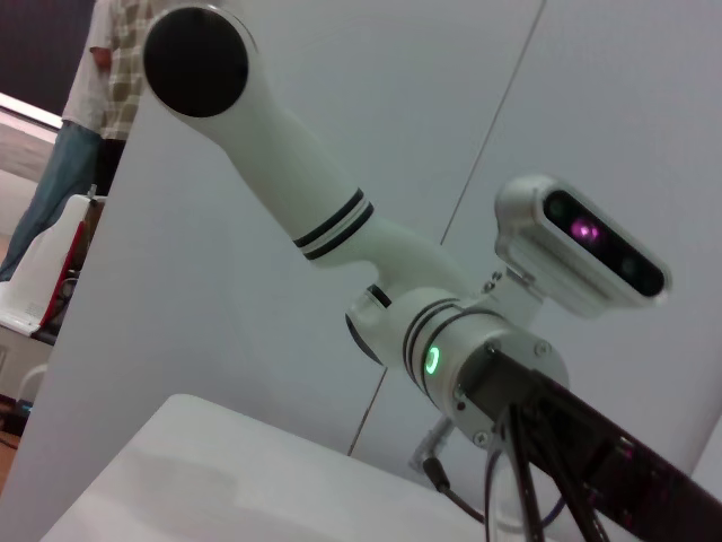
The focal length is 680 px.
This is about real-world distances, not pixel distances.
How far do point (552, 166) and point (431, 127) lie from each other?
13.2 centimetres

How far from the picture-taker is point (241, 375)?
2.434ft

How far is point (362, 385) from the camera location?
741mm

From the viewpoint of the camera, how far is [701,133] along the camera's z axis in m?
0.713

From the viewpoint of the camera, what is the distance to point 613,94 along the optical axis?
70.8 cm

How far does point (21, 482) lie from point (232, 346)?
0.927ft

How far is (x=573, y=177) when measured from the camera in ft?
2.349

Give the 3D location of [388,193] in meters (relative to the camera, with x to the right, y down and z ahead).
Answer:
(0.021, -0.083, 0.718)

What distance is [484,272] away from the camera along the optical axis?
0.728m

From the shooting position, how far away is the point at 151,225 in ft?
2.383

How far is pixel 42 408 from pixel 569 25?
68.8 centimetres

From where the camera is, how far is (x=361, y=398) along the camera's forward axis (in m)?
0.742

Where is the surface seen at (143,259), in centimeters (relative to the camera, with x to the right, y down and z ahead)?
(-23.9, -1.4, 72.9)

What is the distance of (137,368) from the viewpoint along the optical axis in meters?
0.744

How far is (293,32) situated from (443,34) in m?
0.154

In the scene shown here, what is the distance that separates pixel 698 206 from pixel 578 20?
9.03 inches

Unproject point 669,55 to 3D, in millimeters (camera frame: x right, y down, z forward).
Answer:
(307, -222, 705)

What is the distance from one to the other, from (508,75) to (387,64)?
0.124 m
